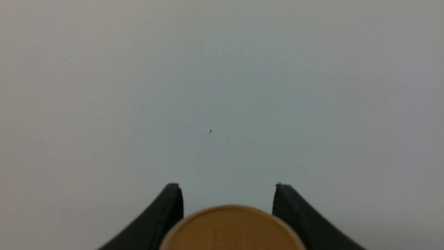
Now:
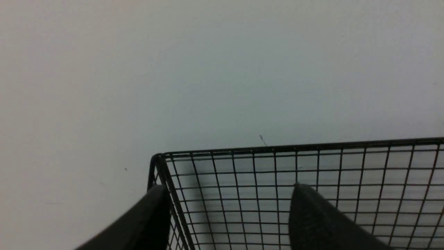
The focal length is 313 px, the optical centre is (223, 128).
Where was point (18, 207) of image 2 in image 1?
out of view
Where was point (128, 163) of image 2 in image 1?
out of view
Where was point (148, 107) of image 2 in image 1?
hidden
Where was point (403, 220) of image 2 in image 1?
out of view
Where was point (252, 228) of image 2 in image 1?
out of view
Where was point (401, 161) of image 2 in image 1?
out of view
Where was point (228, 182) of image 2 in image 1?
out of view
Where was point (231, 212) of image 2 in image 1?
out of view
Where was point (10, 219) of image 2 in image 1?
out of view
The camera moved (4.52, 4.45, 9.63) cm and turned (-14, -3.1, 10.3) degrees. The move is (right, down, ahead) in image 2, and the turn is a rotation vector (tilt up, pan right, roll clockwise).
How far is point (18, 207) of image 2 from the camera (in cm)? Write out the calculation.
In image 1: out of view, so can't triangulate
Depth ≈ 45.3 cm
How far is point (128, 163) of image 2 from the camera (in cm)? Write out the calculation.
In image 1: out of view, so can't triangulate
Depth ≈ 39.4 cm
